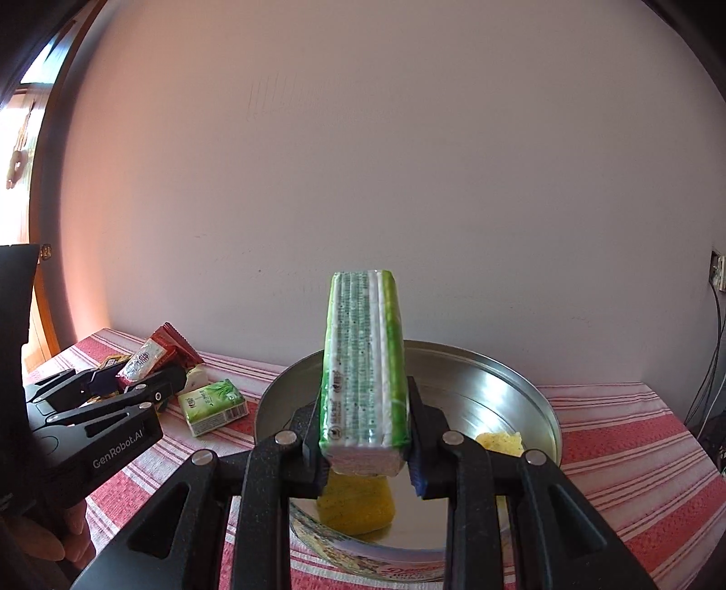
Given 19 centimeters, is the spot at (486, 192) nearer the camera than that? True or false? false
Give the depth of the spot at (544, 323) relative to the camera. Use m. 0.35 meters or so.
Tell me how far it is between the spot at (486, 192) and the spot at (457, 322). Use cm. Close to 18 centimeters.
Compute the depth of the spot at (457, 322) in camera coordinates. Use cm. That's 37 centimeters.
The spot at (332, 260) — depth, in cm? About 37 centimeters.
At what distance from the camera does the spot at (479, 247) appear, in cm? Depth: 34 centimeters.
